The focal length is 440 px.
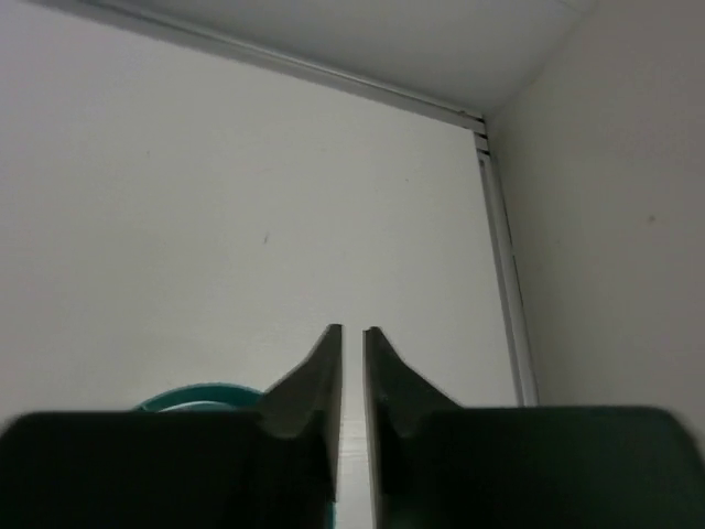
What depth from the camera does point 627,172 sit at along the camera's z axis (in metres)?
0.446

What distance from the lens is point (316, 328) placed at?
398 millimetres

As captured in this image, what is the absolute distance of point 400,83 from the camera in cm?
59.9

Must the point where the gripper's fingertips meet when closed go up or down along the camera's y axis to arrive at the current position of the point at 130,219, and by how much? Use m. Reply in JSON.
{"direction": "up", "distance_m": 0.065}

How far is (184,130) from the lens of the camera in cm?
42.2

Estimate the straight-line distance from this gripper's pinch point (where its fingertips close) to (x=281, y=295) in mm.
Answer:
258

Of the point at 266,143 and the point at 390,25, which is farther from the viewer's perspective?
the point at 390,25

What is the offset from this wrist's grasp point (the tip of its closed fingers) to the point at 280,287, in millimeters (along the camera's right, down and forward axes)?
(-71, -6, 251)

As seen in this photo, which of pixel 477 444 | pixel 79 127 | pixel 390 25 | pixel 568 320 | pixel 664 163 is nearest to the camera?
pixel 477 444

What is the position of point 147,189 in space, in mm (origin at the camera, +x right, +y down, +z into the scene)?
(-191, -72, 386)

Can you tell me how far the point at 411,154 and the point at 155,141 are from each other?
0.934 feet

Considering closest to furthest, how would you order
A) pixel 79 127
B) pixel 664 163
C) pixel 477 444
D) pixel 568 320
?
pixel 477 444
pixel 79 127
pixel 664 163
pixel 568 320

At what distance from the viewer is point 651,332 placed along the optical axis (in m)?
0.403

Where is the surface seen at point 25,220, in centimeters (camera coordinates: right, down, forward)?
(-26.4, -3.9, 33.8)

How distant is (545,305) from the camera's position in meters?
0.527

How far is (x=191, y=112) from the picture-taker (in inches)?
17.04

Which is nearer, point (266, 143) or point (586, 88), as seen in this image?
point (266, 143)

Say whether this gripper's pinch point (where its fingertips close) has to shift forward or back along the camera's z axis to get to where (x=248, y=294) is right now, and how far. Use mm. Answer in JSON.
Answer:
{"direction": "forward", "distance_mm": 236}

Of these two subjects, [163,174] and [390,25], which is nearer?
[163,174]

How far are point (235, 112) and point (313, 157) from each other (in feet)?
0.304

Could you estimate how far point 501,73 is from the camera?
1.941 feet

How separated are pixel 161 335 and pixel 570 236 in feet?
1.463

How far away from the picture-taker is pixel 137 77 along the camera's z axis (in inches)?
16.72

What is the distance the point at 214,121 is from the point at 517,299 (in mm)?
408

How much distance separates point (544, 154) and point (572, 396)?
30.1 centimetres

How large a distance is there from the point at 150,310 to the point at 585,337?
43.4cm

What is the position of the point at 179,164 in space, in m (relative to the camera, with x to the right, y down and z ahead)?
(-0.171, -0.099, 0.407)
